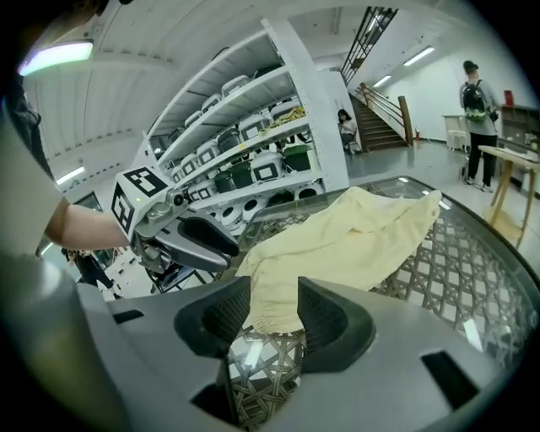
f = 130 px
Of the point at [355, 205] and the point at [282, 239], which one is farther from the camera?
The point at [355, 205]
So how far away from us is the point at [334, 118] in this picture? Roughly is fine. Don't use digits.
One thousand ten millimetres
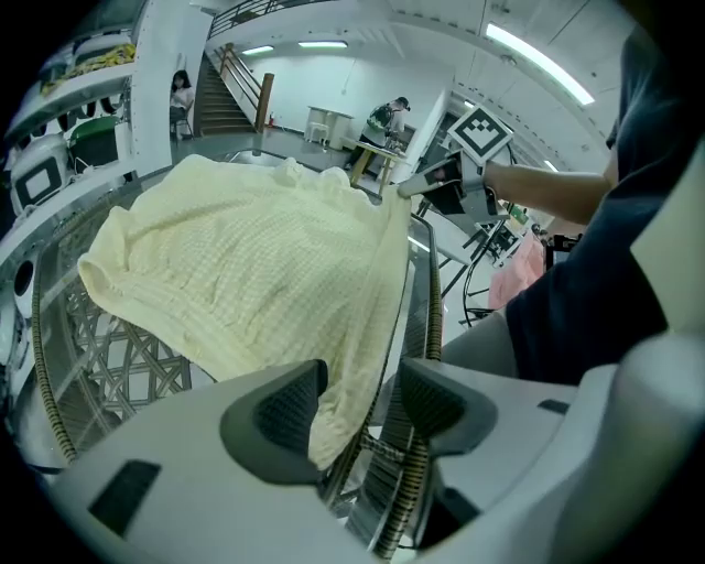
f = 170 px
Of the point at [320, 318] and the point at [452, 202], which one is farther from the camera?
The point at [452, 202]
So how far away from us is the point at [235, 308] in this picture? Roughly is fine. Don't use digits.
One hundred six millimetres
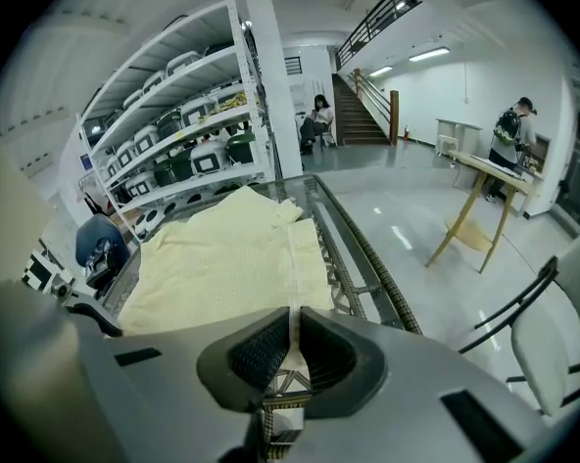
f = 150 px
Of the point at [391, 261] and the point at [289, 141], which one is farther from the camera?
The point at [289, 141]
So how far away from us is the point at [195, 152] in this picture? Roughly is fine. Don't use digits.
One thousand fifty-nine millimetres
